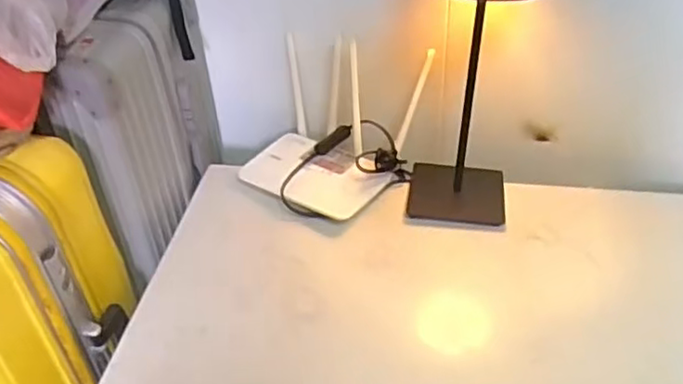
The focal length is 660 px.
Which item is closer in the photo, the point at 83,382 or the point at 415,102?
the point at 83,382

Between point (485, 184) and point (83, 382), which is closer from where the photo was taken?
point (83, 382)

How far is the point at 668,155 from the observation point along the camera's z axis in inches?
36.31

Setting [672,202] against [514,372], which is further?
[672,202]

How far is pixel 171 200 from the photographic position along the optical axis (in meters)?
0.914

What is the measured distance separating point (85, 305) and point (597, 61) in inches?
28.99

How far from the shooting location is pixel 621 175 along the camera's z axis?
0.948 metres

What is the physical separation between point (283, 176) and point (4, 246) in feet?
1.234

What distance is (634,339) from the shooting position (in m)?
0.732

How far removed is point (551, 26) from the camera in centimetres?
89.0

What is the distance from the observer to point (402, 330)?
75.8 cm

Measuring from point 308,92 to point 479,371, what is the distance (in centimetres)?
46.2

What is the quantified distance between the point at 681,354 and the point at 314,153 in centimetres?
51.8

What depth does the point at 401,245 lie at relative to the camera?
0.839 meters

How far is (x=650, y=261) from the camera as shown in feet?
2.646

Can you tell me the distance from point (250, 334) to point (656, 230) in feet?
1.730

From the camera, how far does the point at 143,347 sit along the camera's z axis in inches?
28.24

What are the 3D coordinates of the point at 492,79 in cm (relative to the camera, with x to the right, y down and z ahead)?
(20.7, -15.5, 90.4)

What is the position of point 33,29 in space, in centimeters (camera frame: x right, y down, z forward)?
(-27.4, -14.5, 58.7)

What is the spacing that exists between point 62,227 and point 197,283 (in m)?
0.160

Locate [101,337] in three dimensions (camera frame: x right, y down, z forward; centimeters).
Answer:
(-28.1, 17.0, 77.2)
